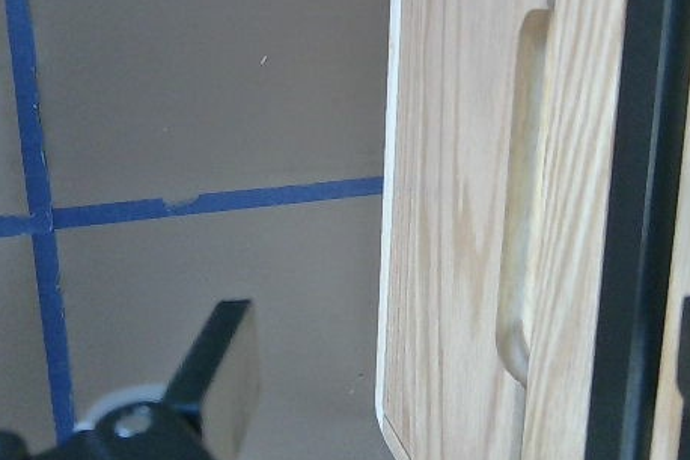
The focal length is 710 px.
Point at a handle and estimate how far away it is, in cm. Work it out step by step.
Position in the image: (526, 166)
Edge pixels: (510, 373), (536, 9)
Size in the image = √((536 - 510)² + (373 - 9)²) = 365 px
Actual size ≈ 12.3 cm
Depth = focal length · actual size / size in the image = 710 · 12.3 / 365 = 23.9 cm
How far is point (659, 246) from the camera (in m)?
0.13
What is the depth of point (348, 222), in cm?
37.6
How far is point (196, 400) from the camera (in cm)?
10.8
